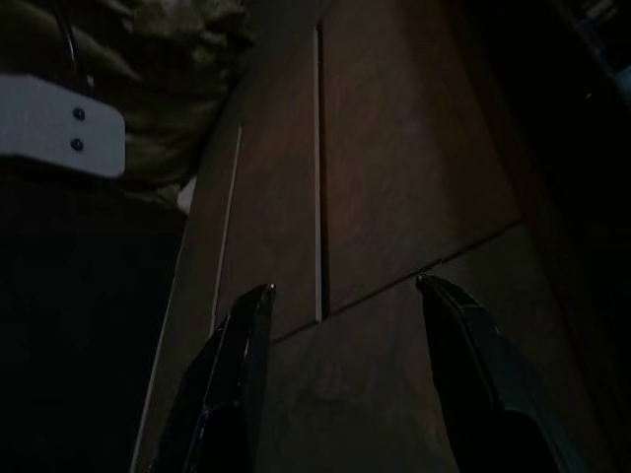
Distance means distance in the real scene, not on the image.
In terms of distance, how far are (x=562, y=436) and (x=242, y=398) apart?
0.172 ft

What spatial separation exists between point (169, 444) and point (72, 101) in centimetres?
15.2

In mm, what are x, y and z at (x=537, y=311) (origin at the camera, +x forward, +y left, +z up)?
(163, -91, -33)

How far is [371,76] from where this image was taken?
1.145ft

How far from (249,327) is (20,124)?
0.416 feet

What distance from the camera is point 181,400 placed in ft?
0.232

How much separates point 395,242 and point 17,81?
0.664 feet

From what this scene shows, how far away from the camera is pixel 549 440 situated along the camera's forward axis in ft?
0.205

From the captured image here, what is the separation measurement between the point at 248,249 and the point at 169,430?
0.376m

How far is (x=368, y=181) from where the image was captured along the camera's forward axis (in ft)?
0.979

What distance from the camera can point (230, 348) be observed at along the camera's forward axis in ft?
0.259

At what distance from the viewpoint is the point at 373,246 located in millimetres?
266

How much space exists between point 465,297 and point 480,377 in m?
0.022

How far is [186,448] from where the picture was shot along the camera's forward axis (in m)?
0.063

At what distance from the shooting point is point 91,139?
0.165 meters

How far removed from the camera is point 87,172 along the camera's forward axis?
0.533 ft

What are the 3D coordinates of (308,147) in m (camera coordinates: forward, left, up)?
(0.402, 0.010, 0.086)

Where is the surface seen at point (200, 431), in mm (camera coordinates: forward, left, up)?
(65, 19, -33)
